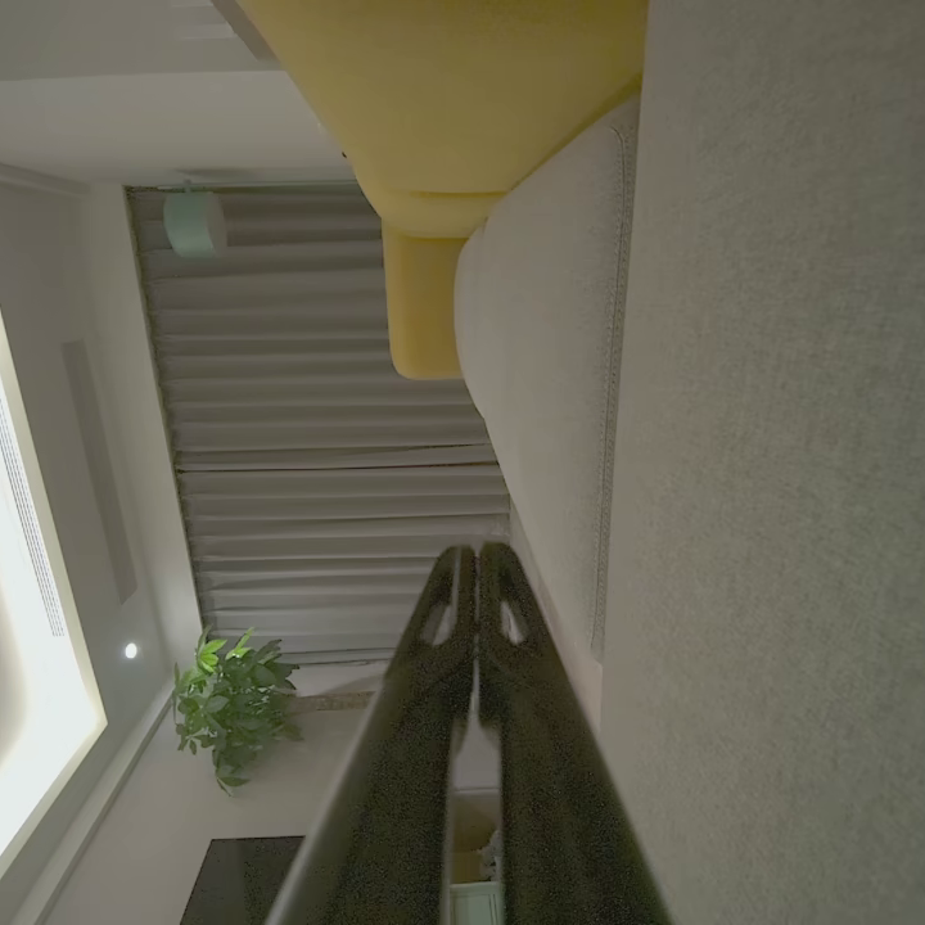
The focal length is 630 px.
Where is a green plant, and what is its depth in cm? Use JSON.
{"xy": [233, 699], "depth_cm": 334.4}
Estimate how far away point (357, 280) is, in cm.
347.9
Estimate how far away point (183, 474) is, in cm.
381.0
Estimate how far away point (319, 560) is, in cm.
403.8
